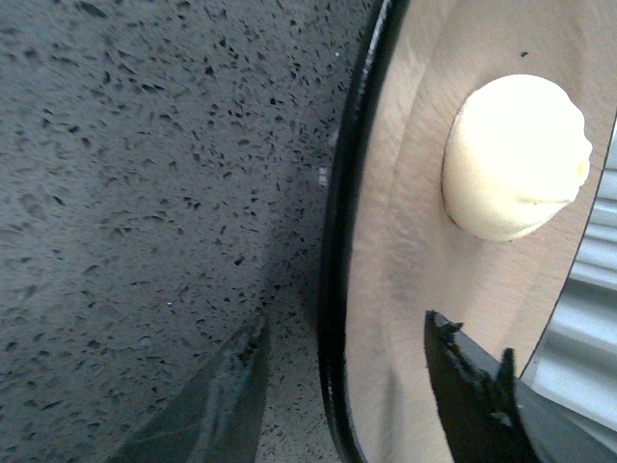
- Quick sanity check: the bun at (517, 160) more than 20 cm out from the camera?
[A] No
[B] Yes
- [A] No
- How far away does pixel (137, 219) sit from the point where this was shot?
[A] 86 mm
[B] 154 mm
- [A] 86 mm
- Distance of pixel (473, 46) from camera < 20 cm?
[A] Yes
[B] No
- [A] Yes
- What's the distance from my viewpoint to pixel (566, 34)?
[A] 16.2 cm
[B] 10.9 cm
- [A] 16.2 cm
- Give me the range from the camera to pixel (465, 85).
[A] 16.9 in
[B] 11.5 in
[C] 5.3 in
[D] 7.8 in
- [C] 5.3 in
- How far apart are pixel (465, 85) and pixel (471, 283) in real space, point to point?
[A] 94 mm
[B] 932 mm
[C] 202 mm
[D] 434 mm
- [A] 94 mm
